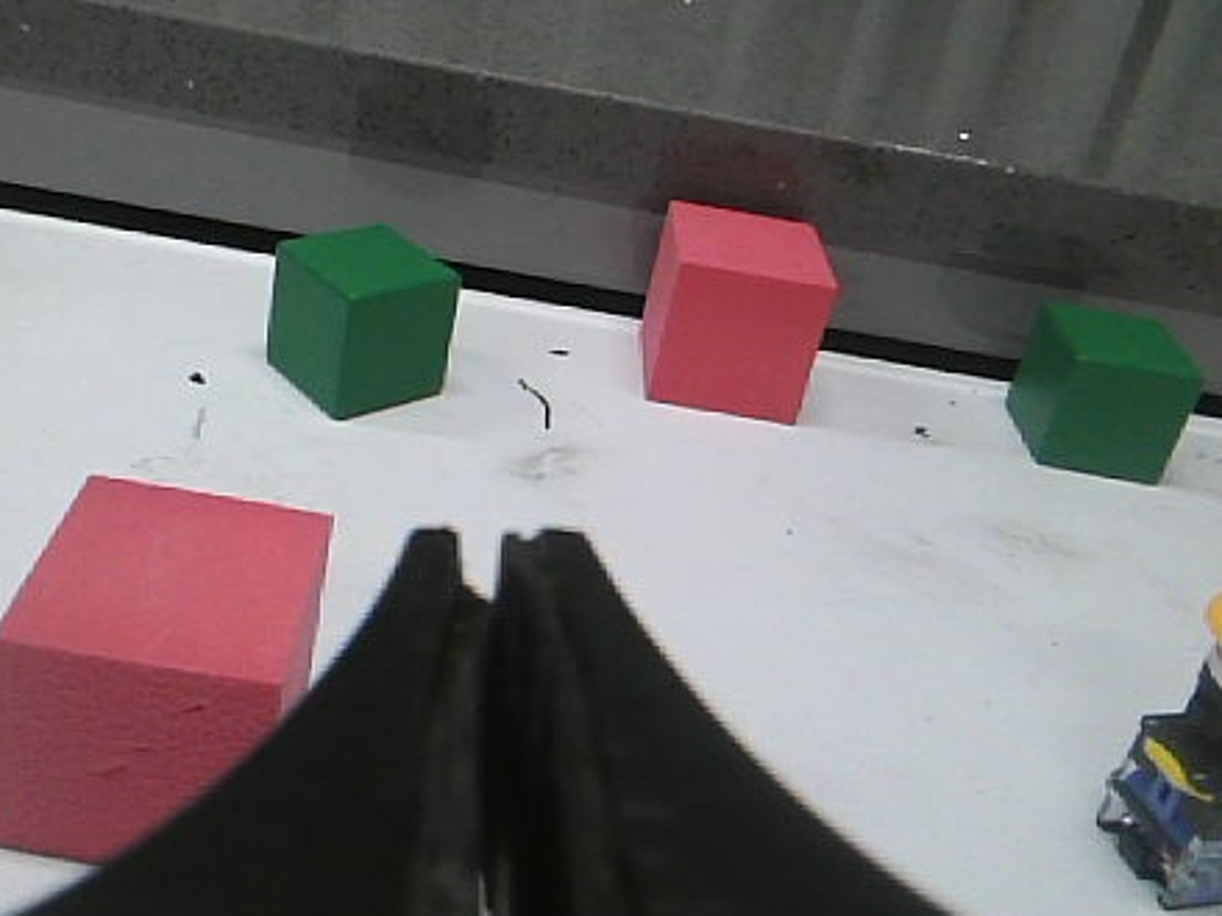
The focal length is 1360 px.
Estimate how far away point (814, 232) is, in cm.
54.5
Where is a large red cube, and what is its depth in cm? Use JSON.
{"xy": [154, 641], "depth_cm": 27.4}
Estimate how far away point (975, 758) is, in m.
0.378
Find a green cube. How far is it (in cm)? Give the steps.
Location: (363, 307)
Endpoints: (363, 229), (363, 413)
Size in the image = 413 - 229 = 184 px
Real size ~ 6.7 cm
Depth = focal length * real size / size in the image = 1360 * 6.7 / 184 = 49.5 cm
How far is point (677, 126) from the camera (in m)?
0.548
